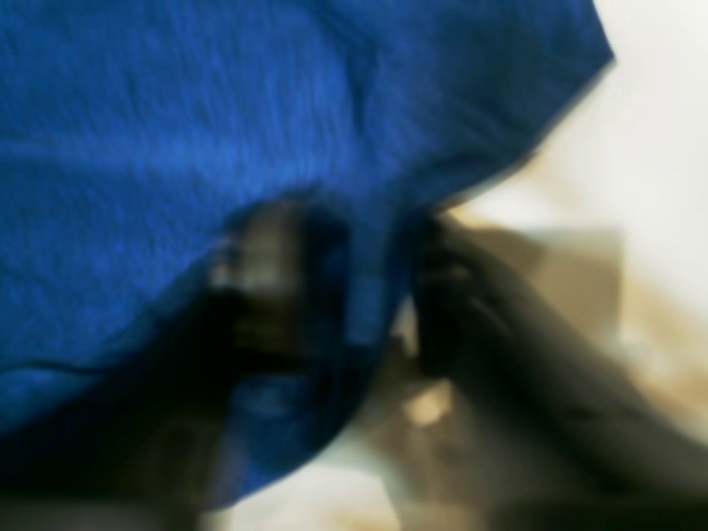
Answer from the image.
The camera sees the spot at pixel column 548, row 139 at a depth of nine centimetres.
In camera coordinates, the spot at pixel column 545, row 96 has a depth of nine centimetres.
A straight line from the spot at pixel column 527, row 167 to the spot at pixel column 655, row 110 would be three centimetres long.
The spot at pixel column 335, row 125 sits ten centimetres from the camera.
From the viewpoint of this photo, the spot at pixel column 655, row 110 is nine centimetres away.
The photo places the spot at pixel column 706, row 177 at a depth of nine centimetres.
